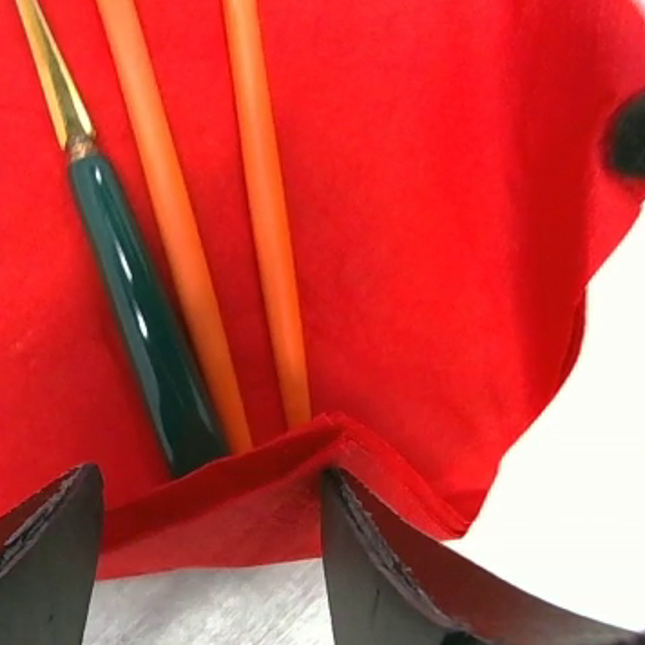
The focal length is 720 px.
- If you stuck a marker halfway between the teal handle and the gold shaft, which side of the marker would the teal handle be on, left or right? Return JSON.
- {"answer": "right"}
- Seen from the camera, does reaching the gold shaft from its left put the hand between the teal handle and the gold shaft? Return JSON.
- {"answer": "no"}
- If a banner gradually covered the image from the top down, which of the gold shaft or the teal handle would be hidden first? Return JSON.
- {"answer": "the gold shaft"}
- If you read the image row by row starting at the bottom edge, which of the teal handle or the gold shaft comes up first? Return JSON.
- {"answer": "the teal handle"}
